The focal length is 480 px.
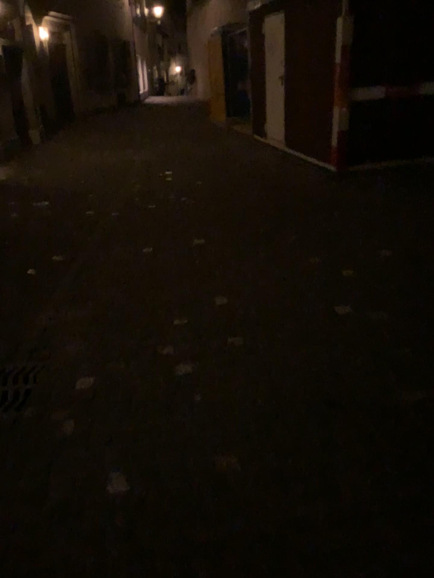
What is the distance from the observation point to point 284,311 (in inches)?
124

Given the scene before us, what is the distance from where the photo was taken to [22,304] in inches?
136

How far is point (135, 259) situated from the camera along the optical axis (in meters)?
4.16

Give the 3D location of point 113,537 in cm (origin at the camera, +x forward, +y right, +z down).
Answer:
(162, -35, 86)

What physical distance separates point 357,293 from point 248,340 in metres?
0.96

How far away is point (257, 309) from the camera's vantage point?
319 centimetres

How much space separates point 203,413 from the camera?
7.29 ft

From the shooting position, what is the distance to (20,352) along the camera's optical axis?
2.87 metres

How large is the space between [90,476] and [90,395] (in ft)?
1.92

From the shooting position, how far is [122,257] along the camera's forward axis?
423 centimetres

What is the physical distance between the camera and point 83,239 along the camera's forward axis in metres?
4.77

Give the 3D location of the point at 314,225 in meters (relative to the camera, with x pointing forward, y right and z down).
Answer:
(4.75, 0.98, -0.57)

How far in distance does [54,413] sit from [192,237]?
2.59 m

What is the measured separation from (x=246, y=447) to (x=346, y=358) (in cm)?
87

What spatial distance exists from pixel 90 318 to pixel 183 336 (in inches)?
28.2

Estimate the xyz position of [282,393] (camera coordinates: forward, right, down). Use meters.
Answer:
(2.33, 0.32, 0.54)

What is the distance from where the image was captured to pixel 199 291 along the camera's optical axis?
11.5 ft
